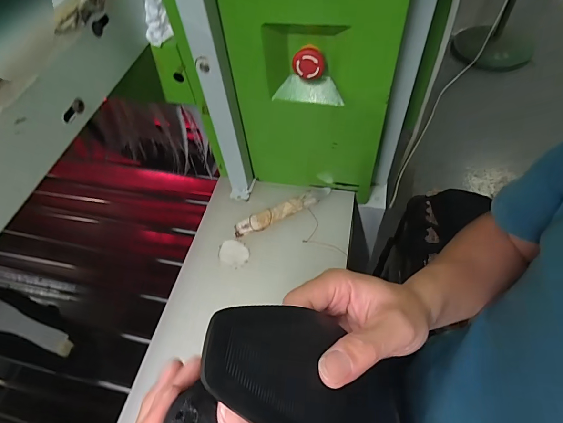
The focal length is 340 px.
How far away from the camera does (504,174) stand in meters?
1.456

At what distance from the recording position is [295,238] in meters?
0.521

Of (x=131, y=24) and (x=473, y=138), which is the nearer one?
(x=131, y=24)

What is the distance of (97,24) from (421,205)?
0.742 meters

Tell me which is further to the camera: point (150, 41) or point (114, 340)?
point (114, 340)

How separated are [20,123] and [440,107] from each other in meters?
1.865

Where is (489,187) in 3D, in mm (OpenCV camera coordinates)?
(857, -99, 1422)

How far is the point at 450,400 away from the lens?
335 mm

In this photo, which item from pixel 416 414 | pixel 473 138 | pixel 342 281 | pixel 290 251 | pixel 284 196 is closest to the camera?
pixel 342 281

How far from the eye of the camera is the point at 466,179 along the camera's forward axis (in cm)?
145.4

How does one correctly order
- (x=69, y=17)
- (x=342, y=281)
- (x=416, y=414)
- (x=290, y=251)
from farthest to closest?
(x=290, y=251) > (x=416, y=414) > (x=69, y=17) > (x=342, y=281)

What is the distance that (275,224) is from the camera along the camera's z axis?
53.9 centimetres

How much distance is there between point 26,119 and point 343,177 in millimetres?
411

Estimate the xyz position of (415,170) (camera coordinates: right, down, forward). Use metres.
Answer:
(0.603, -0.183, 1.547)

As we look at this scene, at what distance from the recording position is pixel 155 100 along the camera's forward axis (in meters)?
0.528

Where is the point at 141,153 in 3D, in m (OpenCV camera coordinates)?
(-0.238, -0.099, 0.585)

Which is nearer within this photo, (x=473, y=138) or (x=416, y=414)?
(x=416, y=414)

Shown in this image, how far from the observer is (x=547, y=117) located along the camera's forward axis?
1.705 meters

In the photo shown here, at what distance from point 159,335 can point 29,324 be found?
6.80 inches

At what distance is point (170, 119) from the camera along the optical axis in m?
0.554

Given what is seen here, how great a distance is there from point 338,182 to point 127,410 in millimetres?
444

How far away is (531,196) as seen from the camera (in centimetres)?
32.0

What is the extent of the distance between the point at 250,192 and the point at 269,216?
6.4cm
